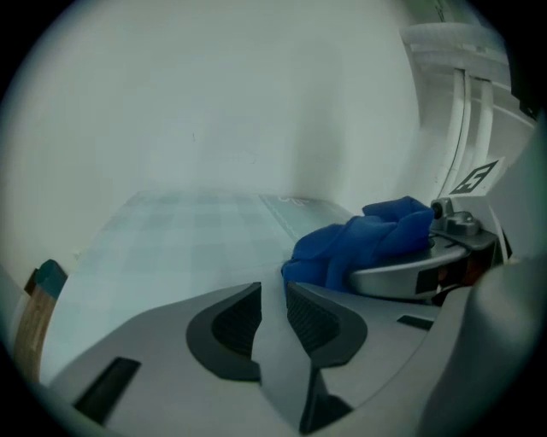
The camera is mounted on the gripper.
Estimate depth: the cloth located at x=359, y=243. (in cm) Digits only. 10.1
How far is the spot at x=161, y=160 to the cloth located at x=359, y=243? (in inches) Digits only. 18.8
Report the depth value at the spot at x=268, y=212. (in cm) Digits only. 34.5
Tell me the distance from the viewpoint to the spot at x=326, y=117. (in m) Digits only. 0.367
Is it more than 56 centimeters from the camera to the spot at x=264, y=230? No
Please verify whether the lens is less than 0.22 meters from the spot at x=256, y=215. No
